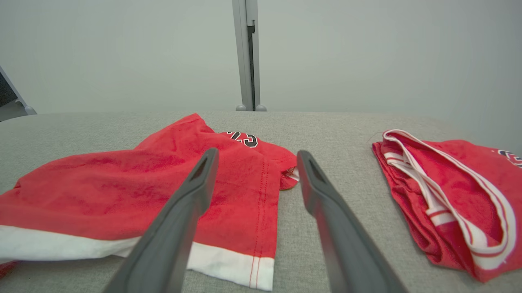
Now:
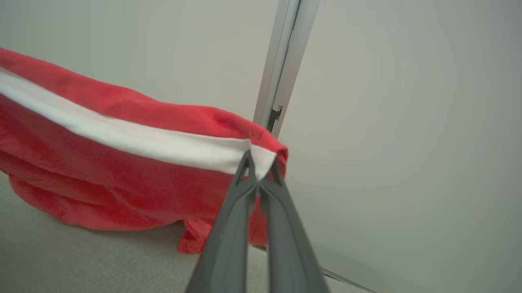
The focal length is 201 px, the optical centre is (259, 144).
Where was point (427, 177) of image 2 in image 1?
[383, 41]
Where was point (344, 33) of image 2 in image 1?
out of view
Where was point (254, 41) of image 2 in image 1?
out of view
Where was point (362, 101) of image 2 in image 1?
out of view
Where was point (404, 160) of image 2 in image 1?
[362, 33]
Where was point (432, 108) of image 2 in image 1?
out of view
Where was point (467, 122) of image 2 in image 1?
out of view
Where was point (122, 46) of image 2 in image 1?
[121, 24]
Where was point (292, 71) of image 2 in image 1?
out of view
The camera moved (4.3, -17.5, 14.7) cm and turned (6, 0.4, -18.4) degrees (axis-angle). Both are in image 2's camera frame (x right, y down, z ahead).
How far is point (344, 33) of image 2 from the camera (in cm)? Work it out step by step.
Same point in image 1: out of view, so can't triangulate
Depth by eye ~ 35.6 cm
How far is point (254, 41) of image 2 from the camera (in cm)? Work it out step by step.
Same point in image 1: out of view, so can't triangulate
Depth by eye ~ 40.5 cm
